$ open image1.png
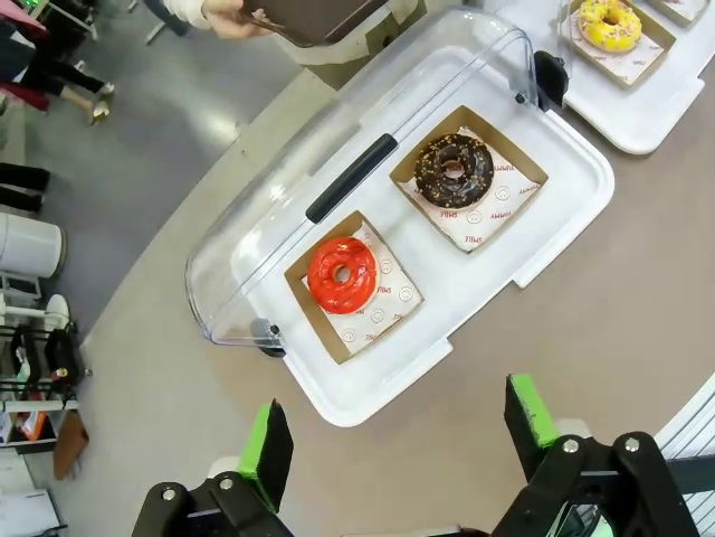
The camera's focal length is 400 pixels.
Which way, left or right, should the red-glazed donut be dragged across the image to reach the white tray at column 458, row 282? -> Right.
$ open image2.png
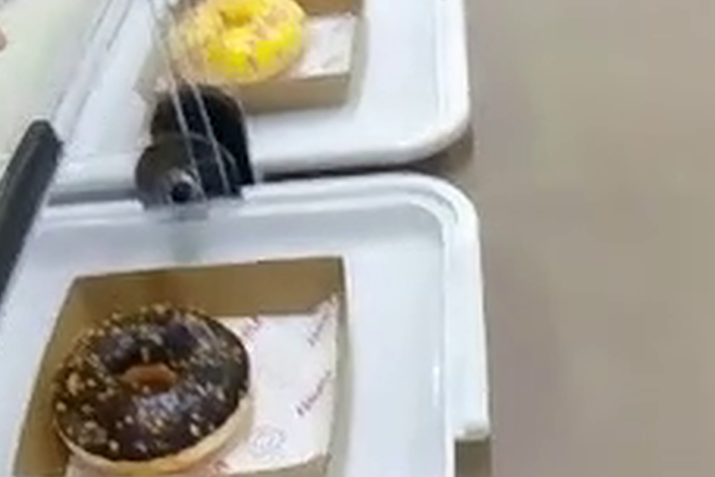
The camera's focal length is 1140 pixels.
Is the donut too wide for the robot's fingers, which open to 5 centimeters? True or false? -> True.
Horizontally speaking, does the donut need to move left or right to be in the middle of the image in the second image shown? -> Right.
